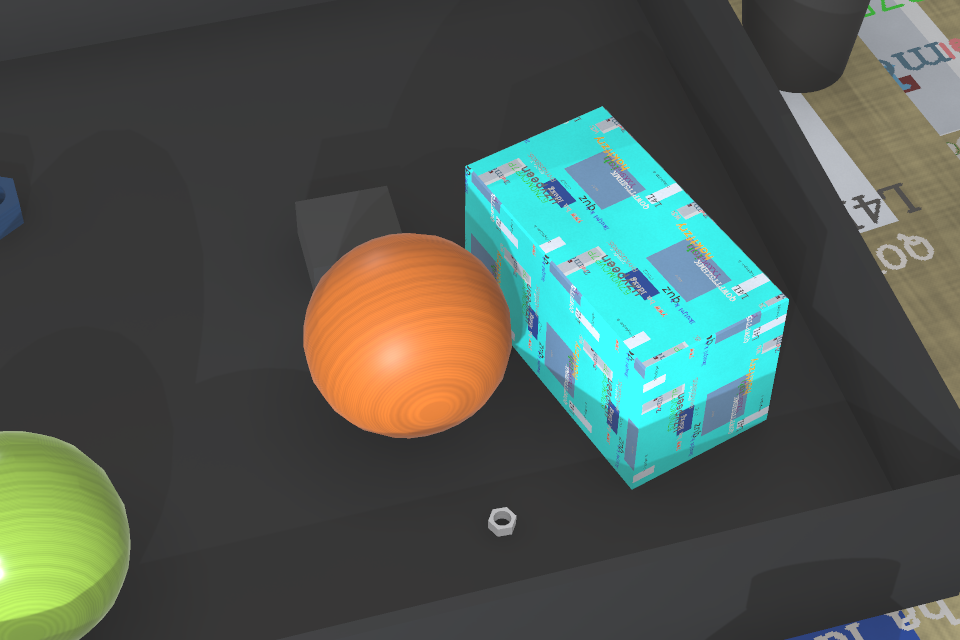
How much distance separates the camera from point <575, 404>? 31.8 inches
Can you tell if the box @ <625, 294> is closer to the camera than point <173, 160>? yes
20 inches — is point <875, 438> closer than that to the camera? no
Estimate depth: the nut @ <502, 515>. 30.9 inches
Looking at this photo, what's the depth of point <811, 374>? 32.8 inches
